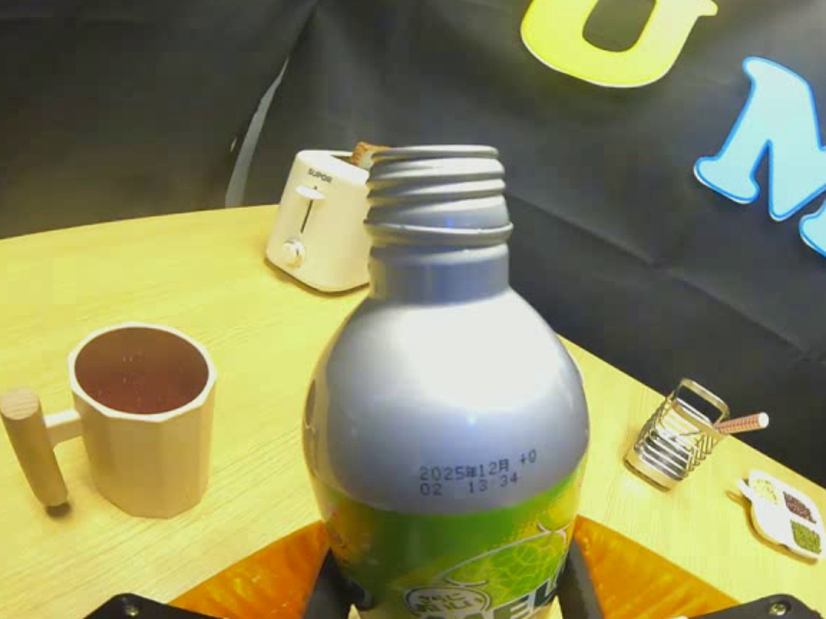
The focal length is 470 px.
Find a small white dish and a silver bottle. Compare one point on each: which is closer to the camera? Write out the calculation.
Small white dish: at (783, 513), depth ≈ 43.3 cm
Silver bottle: at (443, 430), depth ≈ 7.9 cm
Compare the depths: 7.9 < 43.3
Answer: silver bottle
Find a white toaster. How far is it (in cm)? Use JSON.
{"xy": [321, 218], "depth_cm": 56.1}
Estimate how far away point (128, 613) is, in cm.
6.3
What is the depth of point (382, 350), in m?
0.086
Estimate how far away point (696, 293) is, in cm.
67.0
